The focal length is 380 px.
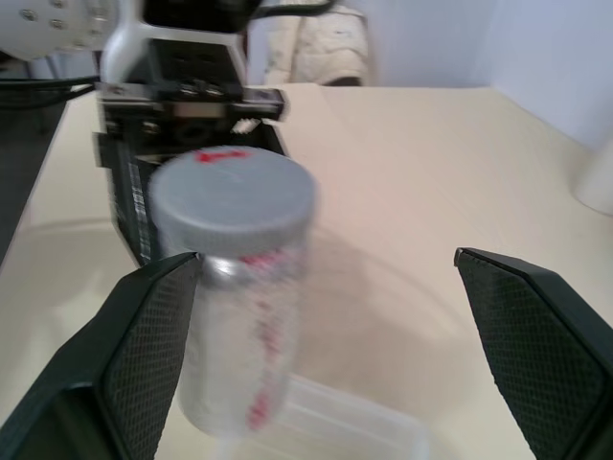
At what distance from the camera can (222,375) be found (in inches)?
4.85

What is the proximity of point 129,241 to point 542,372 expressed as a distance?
12.2 centimetres

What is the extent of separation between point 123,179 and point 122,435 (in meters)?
0.098

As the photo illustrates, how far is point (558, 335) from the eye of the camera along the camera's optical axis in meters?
0.064

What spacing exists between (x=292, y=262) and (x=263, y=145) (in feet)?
0.245

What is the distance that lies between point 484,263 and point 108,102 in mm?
129

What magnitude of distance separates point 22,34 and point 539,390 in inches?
9.95

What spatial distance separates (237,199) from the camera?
0.369ft

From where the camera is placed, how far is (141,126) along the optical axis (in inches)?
5.53

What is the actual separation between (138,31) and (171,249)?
91 mm

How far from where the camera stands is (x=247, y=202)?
11.2cm

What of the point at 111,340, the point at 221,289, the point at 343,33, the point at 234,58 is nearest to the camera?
the point at 111,340

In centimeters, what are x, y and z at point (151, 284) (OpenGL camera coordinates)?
(-2.9, -1.0, -7.4)

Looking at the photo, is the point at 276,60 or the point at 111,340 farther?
the point at 276,60

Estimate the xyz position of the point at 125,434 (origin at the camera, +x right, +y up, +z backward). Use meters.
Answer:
(-0.028, -0.033, -0.061)

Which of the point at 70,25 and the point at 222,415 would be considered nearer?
the point at 222,415

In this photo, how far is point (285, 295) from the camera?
4.76 inches

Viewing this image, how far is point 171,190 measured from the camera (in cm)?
11.2

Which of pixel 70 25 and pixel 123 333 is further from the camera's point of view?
pixel 70 25

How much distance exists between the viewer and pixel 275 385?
0.135 m

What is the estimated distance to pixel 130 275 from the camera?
7.8cm

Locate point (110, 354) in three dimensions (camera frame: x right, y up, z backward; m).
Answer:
(-0.029, -0.019, -0.059)

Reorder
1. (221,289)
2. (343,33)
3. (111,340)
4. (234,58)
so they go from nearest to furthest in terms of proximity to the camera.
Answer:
(111,340) → (221,289) → (234,58) → (343,33)
